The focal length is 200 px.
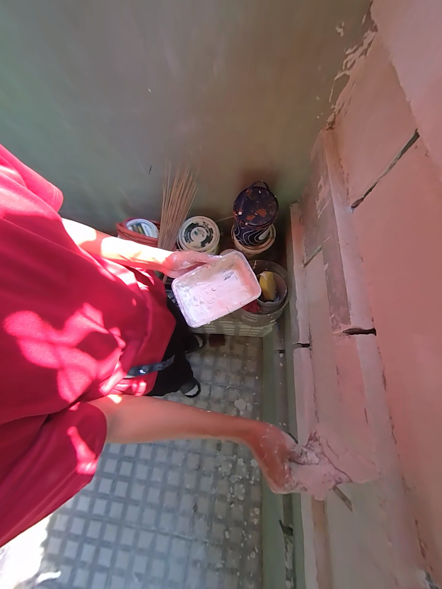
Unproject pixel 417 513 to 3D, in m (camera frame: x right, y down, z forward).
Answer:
(0.273, 0.305, 0.272)

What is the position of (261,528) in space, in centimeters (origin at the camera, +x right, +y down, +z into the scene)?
(21.3, 123.6, 103.1)

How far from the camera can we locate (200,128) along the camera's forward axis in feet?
1.922

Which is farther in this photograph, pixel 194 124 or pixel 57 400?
pixel 194 124

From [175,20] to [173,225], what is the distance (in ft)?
1.576

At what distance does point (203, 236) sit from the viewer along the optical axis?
0.843 meters

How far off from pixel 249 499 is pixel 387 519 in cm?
116.8

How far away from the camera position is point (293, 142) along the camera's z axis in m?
0.585

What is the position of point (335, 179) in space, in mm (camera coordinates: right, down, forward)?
(289, -291, 493)

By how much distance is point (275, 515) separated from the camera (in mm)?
1015

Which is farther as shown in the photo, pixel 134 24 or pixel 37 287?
pixel 134 24

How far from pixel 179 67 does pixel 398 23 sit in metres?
0.422

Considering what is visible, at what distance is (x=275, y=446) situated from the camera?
0.317 meters

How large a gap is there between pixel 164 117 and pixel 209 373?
1302mm

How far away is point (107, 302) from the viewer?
1.059ft

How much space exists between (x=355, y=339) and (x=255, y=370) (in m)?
1.049

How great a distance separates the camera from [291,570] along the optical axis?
0.638 m

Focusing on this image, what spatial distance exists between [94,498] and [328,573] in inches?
51.16

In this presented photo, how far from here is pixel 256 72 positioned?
44.7cm

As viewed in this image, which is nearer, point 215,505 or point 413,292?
point 413,292

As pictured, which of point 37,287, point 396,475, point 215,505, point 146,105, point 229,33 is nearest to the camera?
point 37,287

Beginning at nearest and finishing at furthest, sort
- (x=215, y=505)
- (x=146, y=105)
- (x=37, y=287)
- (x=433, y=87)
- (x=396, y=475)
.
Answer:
(x=37, y=287) → (x=433, y=87) → (x=396, y=475) → (x=146, y=105) → (x=215, y=505)

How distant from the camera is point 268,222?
65.2 cm
